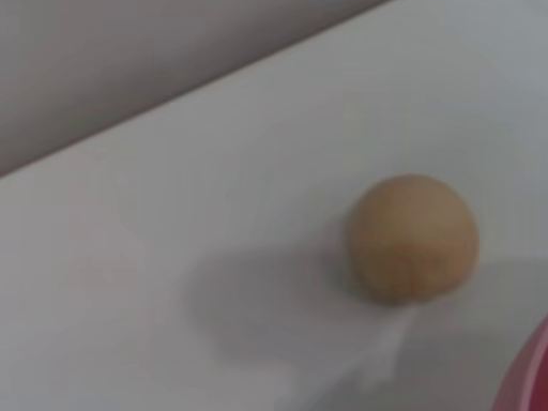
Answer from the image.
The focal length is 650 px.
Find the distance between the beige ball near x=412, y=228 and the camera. Maybe 28.7 centimeters.
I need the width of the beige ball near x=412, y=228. Maybe 6.0 centimeters.
